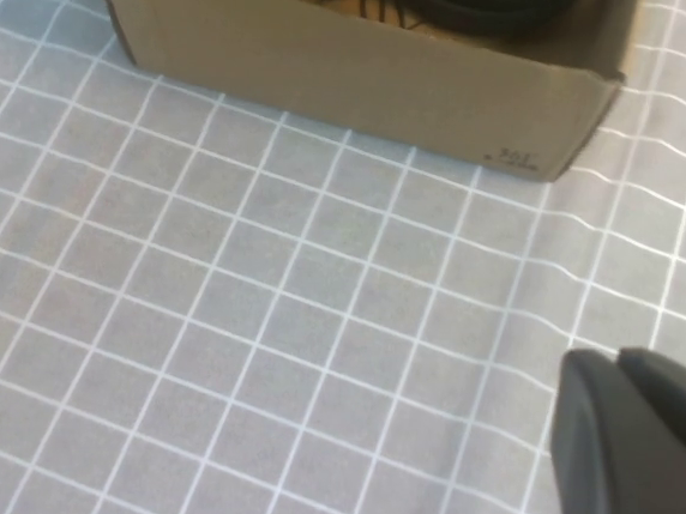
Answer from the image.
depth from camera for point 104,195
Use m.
I'd say 0.495 m.
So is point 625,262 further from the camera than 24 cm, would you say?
Yes
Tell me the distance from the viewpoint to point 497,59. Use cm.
About 38.9 cm.
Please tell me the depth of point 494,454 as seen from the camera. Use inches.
Estimated at 16.9 in.
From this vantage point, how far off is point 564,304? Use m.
0.468 m, roughly.
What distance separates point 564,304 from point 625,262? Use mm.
roughly 53 mm
